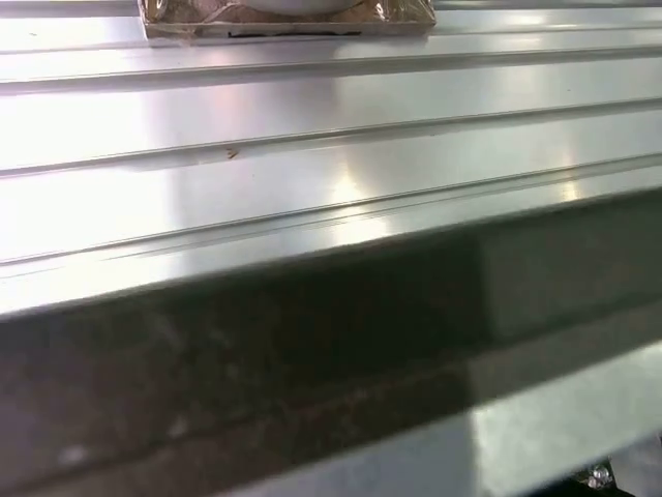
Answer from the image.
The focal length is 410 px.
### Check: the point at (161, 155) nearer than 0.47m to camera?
Yep

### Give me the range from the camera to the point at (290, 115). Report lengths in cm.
21.6

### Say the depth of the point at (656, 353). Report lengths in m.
0.238

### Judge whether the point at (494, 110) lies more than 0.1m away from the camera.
Yep

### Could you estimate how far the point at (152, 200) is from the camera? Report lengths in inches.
7.6

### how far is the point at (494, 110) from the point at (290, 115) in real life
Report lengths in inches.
5.0

